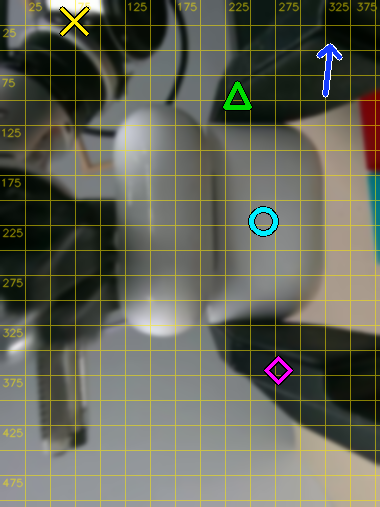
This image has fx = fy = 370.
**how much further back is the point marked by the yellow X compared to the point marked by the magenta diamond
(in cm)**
16.6

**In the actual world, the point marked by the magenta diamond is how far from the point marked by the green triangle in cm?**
5.6

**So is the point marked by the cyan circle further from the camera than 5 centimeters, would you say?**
yes

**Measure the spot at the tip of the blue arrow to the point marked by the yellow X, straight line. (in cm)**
22.4

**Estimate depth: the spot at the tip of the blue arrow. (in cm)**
6.0

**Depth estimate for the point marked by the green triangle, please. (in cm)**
7.8

